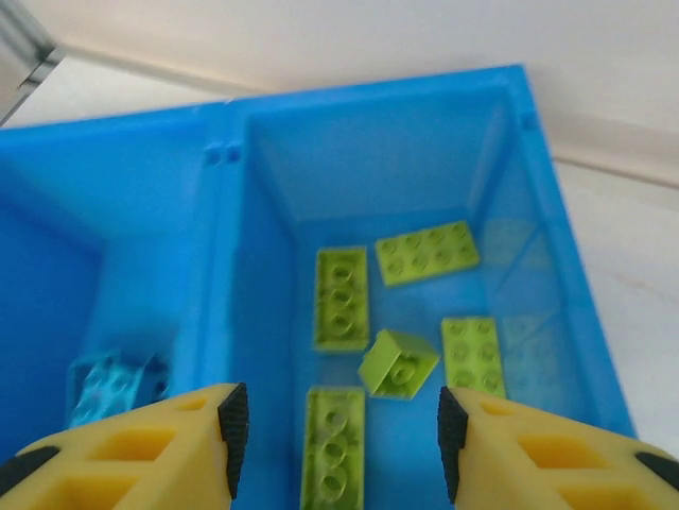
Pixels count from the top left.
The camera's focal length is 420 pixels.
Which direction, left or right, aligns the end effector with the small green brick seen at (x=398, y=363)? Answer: right
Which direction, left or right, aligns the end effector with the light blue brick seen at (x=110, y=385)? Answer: left
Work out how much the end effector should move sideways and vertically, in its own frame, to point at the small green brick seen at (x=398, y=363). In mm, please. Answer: right 32 mm and down 88 mm
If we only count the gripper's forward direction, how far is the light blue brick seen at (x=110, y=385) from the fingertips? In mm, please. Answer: about 105 mm
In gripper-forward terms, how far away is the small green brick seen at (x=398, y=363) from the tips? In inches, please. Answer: about 4.5 in
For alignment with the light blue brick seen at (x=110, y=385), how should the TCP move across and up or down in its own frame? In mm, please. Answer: left 130 mm and down 98 mm
